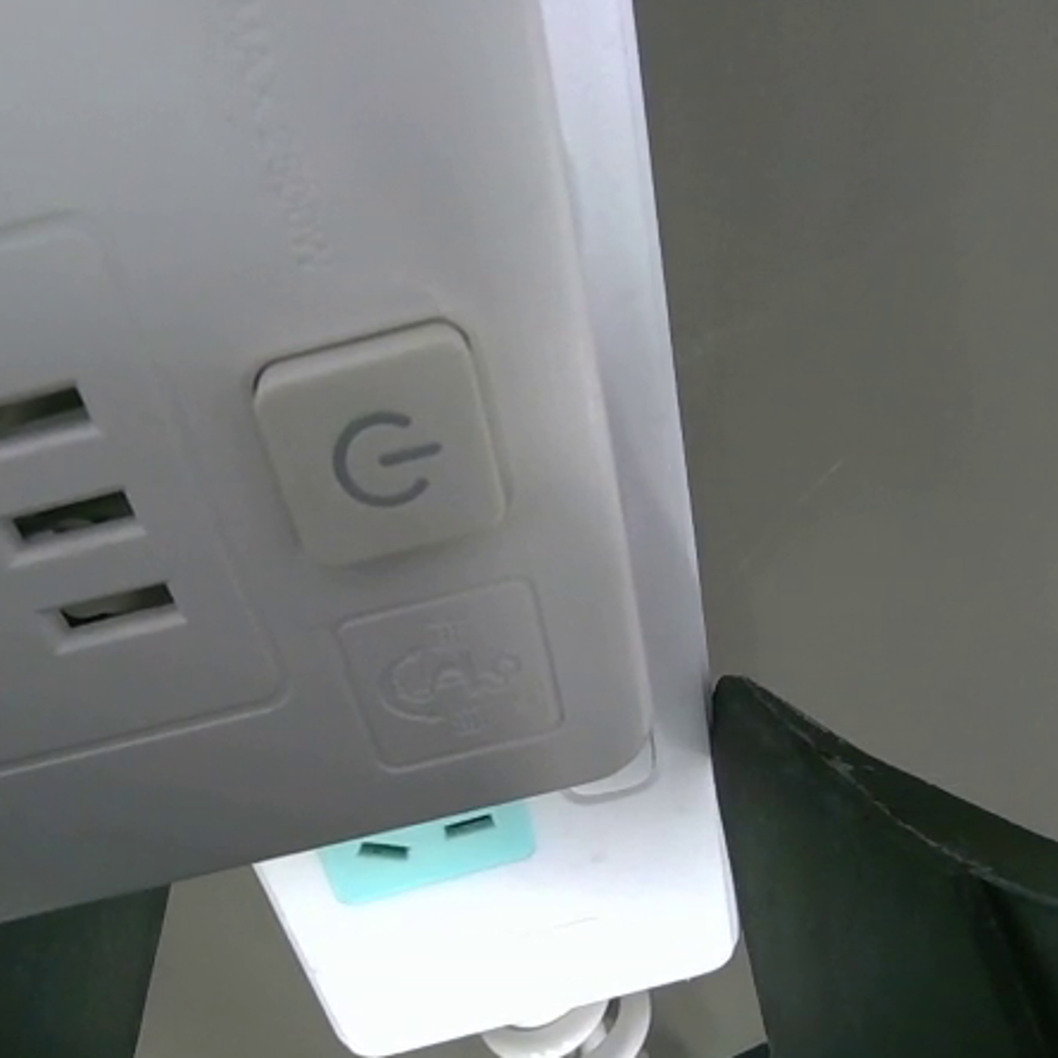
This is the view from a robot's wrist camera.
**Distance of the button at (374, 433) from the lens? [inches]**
Its depth is about 2.6 inches.

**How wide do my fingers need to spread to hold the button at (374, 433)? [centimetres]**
Somewhere near 1.5 centimetres.

